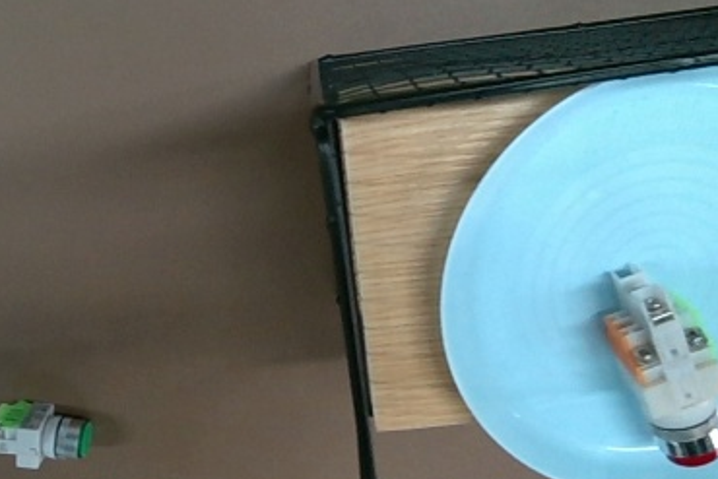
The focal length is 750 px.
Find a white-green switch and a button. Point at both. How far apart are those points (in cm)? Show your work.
White-green switch: pixel (41, 437), depth ≈ 50.1 cm
Button: pixel (660, 365), depth ≈ 29.9 cm
Gap across the image ≈ 31.9 cm
Depth gap = 50.1 − 29.9 = 20.2 cm
Total distance = √(gap across the image² + depth gap²) = √(31.9² + 20.2²) = 37.8 cm
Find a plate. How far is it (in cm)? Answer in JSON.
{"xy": [563, 320], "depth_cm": 32.3}
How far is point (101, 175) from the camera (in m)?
0.474
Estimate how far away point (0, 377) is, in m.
0.524
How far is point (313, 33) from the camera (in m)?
0.441
